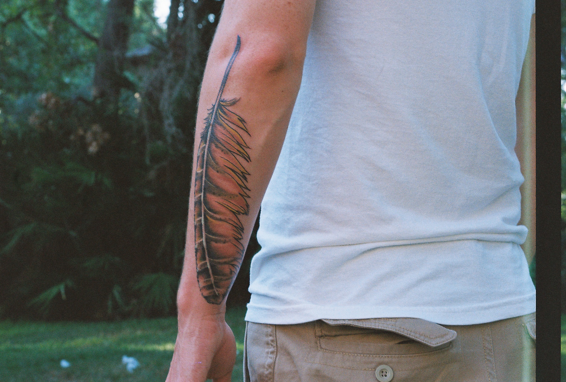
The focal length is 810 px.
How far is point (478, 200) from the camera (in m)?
0.887
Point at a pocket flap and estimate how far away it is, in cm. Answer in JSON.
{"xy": [404, 328], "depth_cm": 81.6}
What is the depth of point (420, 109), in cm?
86.3
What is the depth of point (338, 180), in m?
0.864
